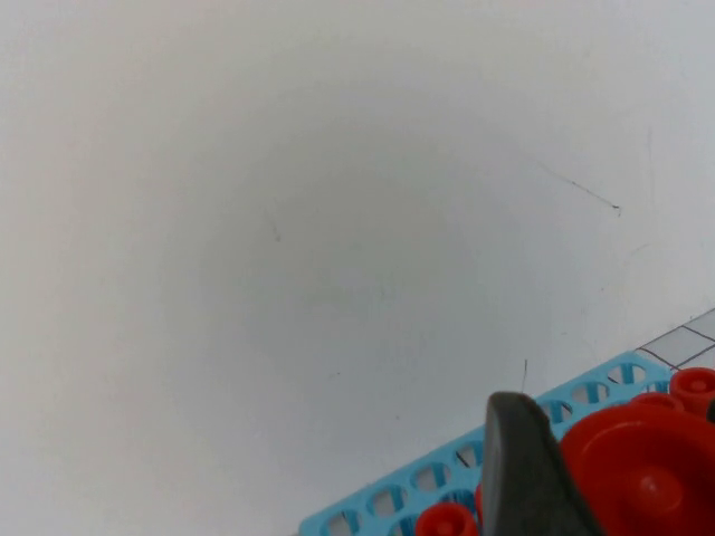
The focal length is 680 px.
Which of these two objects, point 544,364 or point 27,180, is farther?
point 544,364

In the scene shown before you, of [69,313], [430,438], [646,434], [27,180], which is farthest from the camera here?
[430,438]

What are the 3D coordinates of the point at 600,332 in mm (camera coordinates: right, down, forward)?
(209, 50, 593)

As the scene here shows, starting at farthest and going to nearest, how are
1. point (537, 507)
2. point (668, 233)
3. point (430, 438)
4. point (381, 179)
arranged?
point (668, 233) → point (430, 438) → point (381, 179) → point (537, 507)

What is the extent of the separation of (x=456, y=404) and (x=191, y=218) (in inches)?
10.31

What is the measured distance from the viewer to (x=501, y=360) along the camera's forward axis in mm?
555

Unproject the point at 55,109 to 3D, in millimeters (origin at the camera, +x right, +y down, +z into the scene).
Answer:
(-168, -91, 379)

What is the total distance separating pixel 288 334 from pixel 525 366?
0.702ft

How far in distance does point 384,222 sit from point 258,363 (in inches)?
5.18

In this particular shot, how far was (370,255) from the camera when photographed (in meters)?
0.479

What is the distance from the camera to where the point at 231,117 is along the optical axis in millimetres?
418

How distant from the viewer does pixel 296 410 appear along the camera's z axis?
49.2 cm

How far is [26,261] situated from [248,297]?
0.134 meters

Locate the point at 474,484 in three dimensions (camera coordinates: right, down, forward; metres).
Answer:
(0.073, 0.132, 0.431)

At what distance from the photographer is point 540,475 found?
3.36 inches

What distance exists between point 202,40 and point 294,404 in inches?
9.92

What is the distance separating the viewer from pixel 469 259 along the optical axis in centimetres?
51.4

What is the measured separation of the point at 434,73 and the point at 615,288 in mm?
257

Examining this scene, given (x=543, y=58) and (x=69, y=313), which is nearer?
(x=69, y=313)

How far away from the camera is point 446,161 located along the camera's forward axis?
1.583ft

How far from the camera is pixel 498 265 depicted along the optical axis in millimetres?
527

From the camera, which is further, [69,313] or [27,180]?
[69,313]

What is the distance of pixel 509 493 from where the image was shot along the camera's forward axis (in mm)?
81
